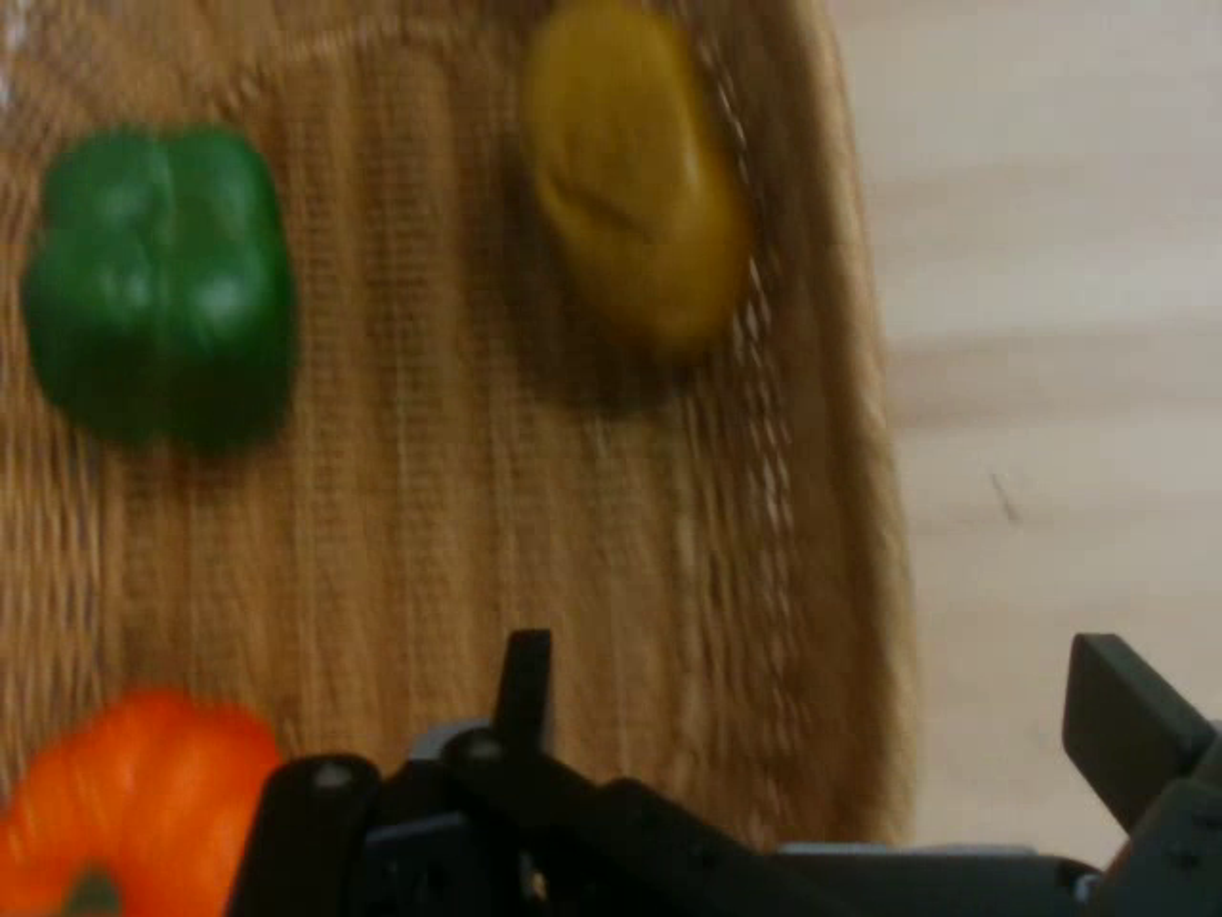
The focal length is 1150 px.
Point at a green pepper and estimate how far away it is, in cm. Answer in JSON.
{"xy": [163, 287], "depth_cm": 26.5}
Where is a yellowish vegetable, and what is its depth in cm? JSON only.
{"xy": [631, 172], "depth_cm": 27.8}
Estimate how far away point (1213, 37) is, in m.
0.333
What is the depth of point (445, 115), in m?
0.348
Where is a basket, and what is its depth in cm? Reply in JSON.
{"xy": [480, 537], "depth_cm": 33.0}
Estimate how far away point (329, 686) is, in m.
0.332
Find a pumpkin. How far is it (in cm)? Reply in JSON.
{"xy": [125, 805], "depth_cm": 28.1}
